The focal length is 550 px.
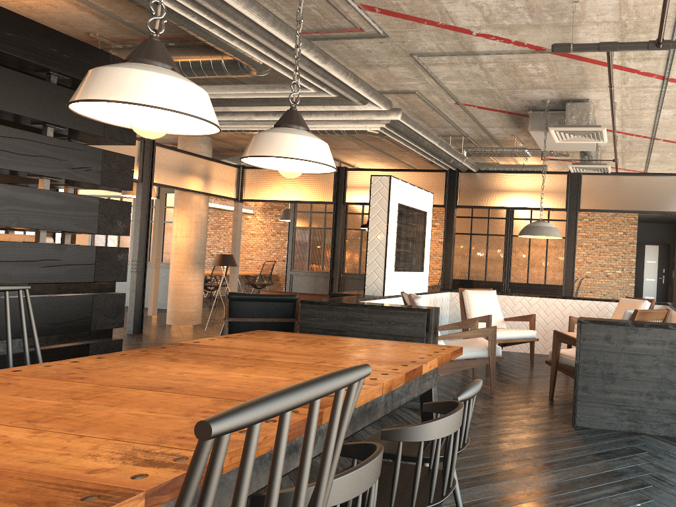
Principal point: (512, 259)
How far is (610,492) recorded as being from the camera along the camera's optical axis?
9.81 ft

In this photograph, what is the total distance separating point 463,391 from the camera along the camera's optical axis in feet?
6.88

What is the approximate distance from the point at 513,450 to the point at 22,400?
268cm

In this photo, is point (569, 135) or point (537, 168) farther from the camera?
point (537, 168)

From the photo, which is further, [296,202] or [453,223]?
[296,202]

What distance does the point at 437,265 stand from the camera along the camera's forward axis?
45.6 feet

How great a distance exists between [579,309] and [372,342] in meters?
5.21

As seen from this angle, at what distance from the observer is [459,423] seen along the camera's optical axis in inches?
69.3

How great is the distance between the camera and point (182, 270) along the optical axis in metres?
8.83

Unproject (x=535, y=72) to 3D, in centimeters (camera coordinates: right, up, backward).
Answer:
(22, 181, -532)

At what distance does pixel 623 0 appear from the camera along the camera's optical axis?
12.6 feet

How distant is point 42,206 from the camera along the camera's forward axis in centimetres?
395

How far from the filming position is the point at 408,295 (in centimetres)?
502

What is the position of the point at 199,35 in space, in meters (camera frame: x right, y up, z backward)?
(-2.26, 1.61, -3.96)

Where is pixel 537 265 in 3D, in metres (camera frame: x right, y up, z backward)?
(0.45, -0.12, -9.64)

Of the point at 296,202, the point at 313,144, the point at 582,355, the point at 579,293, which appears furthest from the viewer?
the point at 579,293

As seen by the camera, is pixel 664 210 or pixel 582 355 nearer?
pixel 582 355

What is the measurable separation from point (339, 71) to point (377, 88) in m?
1.63

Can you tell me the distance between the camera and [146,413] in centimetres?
135

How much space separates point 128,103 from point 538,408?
393 centimetres

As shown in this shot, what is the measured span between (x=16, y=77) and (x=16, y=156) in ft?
1.76

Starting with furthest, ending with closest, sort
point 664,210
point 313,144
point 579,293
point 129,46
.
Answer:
point 579,293, point 664,210, point 129,46, point 313,144

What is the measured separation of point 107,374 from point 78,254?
324cm
